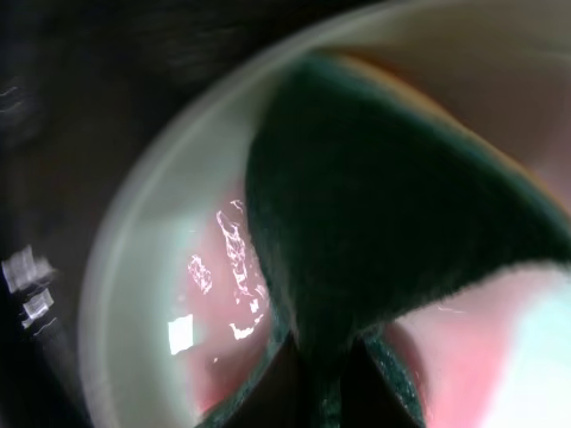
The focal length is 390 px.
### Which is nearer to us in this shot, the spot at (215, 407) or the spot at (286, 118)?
the spot at (286, 118)

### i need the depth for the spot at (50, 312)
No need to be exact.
around 5 in

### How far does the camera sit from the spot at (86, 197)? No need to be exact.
around 4 in

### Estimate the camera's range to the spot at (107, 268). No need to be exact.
around 4 in

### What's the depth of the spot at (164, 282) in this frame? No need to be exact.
around 4 in

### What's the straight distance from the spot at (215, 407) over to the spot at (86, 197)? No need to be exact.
around 3 in

